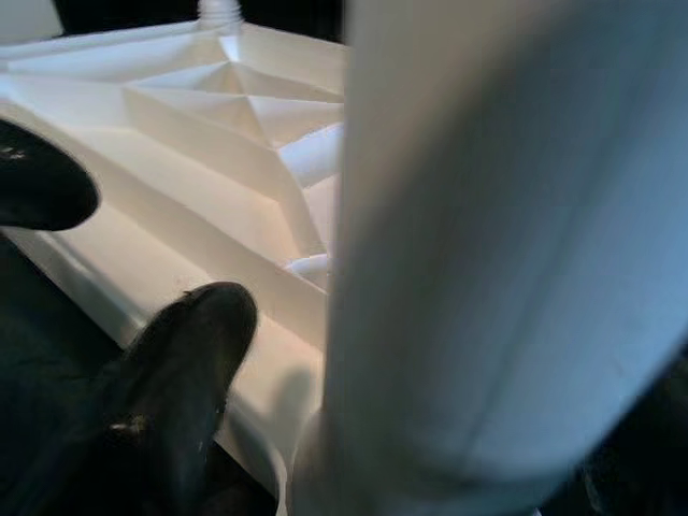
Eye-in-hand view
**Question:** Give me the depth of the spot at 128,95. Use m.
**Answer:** 0.283 m

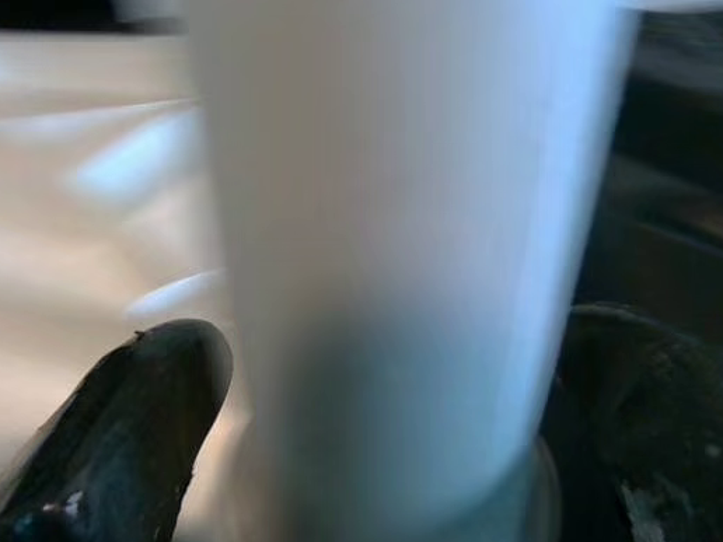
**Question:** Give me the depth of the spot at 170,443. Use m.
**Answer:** 0.076 m

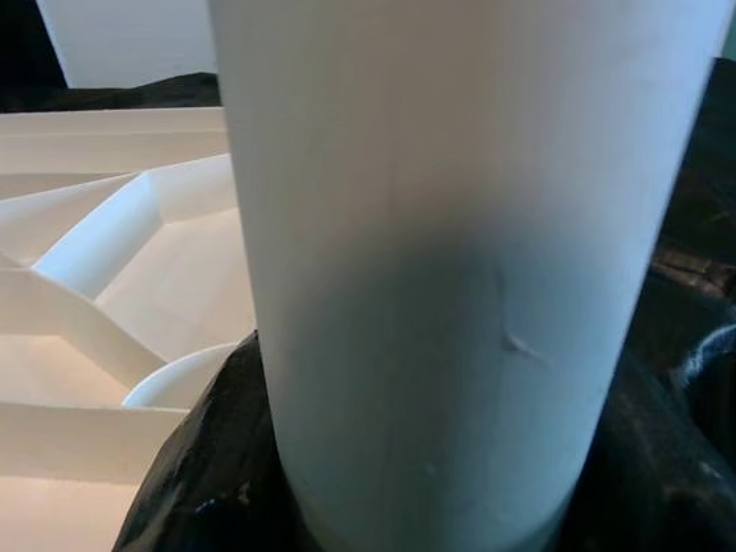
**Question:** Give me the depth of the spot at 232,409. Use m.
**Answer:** 0.063 m

